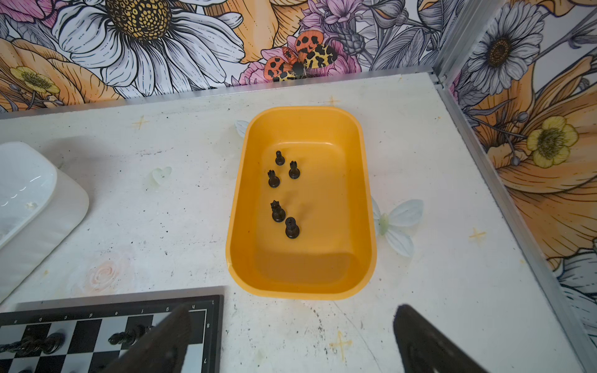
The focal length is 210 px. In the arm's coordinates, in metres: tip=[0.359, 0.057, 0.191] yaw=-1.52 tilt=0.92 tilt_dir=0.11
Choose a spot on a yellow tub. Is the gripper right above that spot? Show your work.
Yellow tub: pixel (322, 264)
Spot straight below the gripper: (301, 310)
Offset right in the picture ≈ 0.029 m
Offset up in the picture ≈ 0.051 m
Picture right, in the arm's axes = (cos(yaw), sin(yaw)) = (cos(-1.52), sin(-1.52)) = (0.051, -0.999)
Picture up, in the arm's axes = (-sin(yaw), cos(yaw)) = (0.999, 0.051)
Move = offset right × picture right + offset up × picture up = 0.029 × (0.051, -0.999) + 0.051 × (0.999, 0.051) = (0.052, -0.026) m
Goal = tip + move = (0.359, 0.057) + (0.052, -0.026) = (0.411, 0.031) m
Length of the move = √(0.052² + (-0.026)²) = 0.058 m
Lined up (within 0.02 m)? 0.058 ≥ 0.02, so no
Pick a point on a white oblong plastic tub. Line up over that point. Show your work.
White oblong plastic tub: pixel (44, 202)
Spot straight below the gripper: (301, 310)
Offset right in the picture ≈ -0.335 m
Offset up in the picture ≈ 0.122 m
Picture right, in the arm's axes = (cos(yaw), sin(yaw)) = (cos(-1.52), sin(-1.52)) = (0.051, -0.999)
Picture up, in the arm's axes = (-sin(yaw), cos(yaw)) = (0.999, 0.051)
Move = offset right × picture right + offset up × picture up = -0.335 × (0.051, -0.999) + 0.122 × (0.999, 0.051) = (0.105, 0.341) m
Goal = tip + move = (0.359, 0.057) + (0.105, 0.341) = (0.464, 0.398) m
Length of the move = √(0.105² + 0.341²) = 0.357 m
Lined up before the move (within 0.02 m)? 0.357 ≥ 0.02, so no
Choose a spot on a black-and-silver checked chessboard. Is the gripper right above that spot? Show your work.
Black-and-silver checked chessboard: pixel (88, 324)
Spot straight below the gripper: (301, 310)
Offset right in the picture ≈ -0.258 m
Offset up in the picture ≈ -0.013 m
Picture right, in the arm's axes = (cos(yaw), sin(yaw)) = (cos(-1.52), sin(-1.52)) = (0.051, -0.999)
Picture up, in the arm's axes = (-sin(yaw), cos(yaw)) = (0.999, 0.051)
Move = offset right × picture right + offset up × picture up = -0.258 × (0.051, -0.999) + (-0.013) × (0.999, 0.051) = (-0.026, 0.257) m
Goal = tip + move = (0.359, 0.057) + (-0.026, 0.257) = (0.333, 0.314) m
Length of the move = √((-0.026)² + 0.257²) = 0.258 m
Lined up (within 0.02 m)? 0.258 ≥ 0.02, so no
